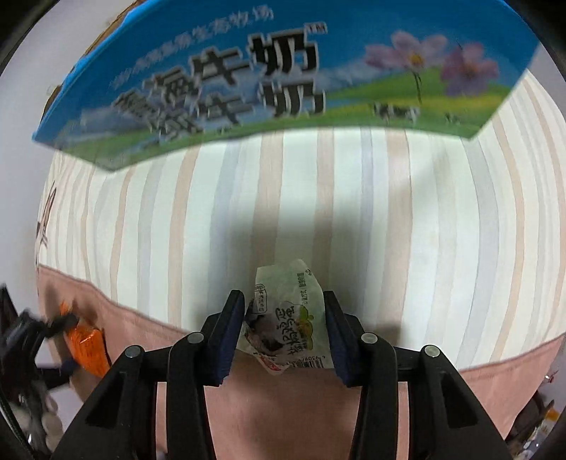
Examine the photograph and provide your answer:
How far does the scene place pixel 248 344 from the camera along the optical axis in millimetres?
115

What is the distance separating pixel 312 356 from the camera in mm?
106

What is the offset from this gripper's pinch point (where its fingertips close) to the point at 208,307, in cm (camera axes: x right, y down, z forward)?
(-4.8, 0.8, 0.3)

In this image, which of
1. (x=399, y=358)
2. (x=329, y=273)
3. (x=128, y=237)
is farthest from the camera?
(x=128, y=237)

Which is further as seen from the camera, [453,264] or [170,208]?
[170,208]

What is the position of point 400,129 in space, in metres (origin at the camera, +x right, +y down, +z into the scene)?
(0.079, -0.072, 0.115)

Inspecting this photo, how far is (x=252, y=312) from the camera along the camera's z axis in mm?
111

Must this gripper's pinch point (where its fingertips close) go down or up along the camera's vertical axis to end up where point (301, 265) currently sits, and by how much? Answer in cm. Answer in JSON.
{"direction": "up", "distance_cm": 2.3}

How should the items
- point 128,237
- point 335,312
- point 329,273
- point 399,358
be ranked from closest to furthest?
point 399,358, point 335,312, point 329,273, point 128,237

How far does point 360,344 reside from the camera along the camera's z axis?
7.1 cm

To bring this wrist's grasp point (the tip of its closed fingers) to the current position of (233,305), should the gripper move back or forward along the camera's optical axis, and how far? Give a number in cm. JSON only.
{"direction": "back", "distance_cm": 3.3}

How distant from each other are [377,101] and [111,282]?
0.828ft

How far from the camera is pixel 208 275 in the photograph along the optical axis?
0.437 feet

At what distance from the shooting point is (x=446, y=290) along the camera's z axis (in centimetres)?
9.6

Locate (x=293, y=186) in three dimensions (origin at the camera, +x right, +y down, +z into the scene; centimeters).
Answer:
(0.8, -3.1, 12.5)

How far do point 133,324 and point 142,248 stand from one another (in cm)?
7.1

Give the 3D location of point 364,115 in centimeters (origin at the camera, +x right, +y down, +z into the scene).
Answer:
(5.1, -7.6, 11.1)

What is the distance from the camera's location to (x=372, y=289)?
110 mm

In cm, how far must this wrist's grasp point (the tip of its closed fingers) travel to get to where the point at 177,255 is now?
7.8

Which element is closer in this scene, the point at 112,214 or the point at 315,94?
the point at 315,94

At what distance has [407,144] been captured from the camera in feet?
0.360

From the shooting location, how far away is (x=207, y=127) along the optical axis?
0.433 ft

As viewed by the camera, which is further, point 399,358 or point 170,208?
point 170,208

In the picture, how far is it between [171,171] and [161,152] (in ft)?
0.105

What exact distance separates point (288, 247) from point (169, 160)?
116 millimetres

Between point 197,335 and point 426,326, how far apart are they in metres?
0.118

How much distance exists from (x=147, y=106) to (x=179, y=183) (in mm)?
62
